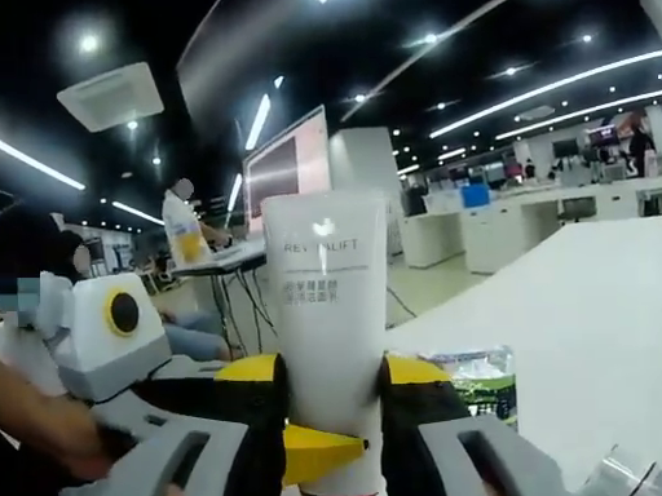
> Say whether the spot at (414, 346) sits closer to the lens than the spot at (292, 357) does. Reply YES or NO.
NO.
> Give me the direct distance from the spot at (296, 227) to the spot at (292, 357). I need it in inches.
1.9 inches.
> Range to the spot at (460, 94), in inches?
149.5 inches.
